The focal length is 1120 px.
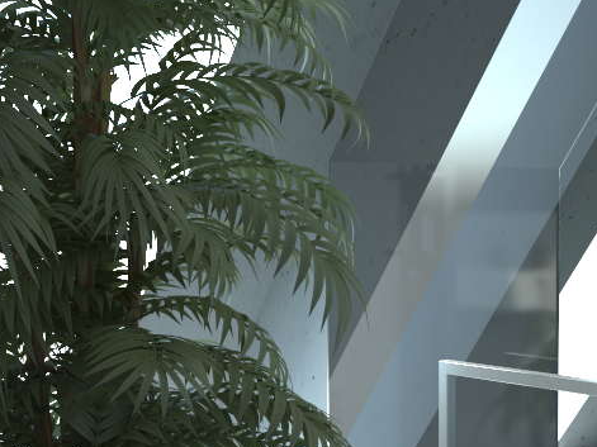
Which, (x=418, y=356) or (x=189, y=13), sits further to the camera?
(x=418, y=356)

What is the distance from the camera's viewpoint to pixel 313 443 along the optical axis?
1.52 meters

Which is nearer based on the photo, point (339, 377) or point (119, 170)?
point (119, 170)

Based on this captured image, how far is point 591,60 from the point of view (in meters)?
2.46

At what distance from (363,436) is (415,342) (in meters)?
0.35

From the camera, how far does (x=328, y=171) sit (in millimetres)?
3196

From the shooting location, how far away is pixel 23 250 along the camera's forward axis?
1.39 m

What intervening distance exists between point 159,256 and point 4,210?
297mm

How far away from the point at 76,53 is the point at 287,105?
127cm

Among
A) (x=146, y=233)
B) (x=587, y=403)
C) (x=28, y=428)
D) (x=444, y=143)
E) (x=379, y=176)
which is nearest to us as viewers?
(x=146, y=233)

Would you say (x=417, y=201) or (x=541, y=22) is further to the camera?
(x=417, y=201)

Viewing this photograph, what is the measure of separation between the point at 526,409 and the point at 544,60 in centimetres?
81

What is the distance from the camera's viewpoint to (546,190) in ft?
8.41

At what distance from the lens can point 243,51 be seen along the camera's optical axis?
2.81 meters

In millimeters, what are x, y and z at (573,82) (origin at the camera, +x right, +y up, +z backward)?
(610, 311, -2500)

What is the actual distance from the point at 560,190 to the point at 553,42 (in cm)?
34

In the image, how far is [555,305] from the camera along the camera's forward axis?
8.33ft

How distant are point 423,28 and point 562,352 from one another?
2.98 feet

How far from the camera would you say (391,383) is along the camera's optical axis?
2.99 metres

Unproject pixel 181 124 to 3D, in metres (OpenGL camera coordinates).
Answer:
(-0.19, 0.16, -1.87)

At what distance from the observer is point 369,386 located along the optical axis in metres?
3.06

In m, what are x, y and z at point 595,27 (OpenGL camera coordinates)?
(0.64, 0.43, -2.45)

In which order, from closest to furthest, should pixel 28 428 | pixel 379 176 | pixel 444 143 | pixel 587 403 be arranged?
pixel 28 428 < pixel 587 403 < pixel 444 143 < pixel 379 176
